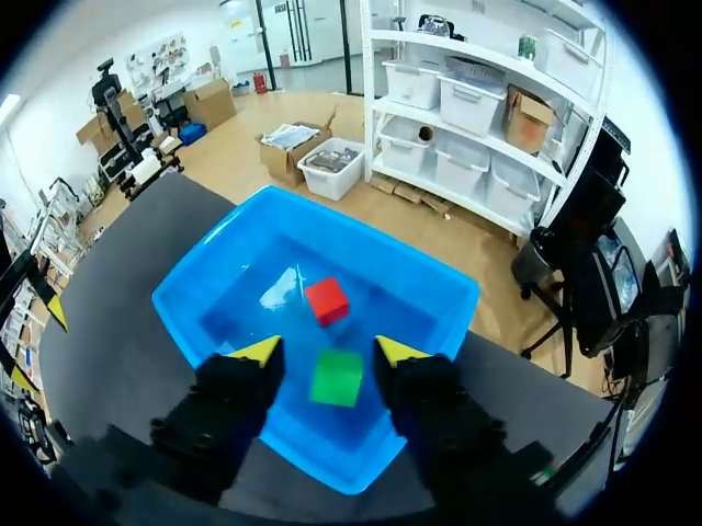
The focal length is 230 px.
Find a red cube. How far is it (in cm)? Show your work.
Location: (327, 300)
Edges: (312, 308), (344, 294)
Size in the image = √((344 − 312)² + (308 − 294)²) = 35 px
True size ≈ 2.9 cm
Depth = focal length × true size ÷ size in the image = 230 × 2.9 ÷ 35 = 19.1 cm
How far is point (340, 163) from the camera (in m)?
1.36
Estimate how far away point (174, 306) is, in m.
0.18
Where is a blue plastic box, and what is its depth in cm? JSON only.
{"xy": [233, 295], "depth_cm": 23.5}
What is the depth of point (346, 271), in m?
0.24
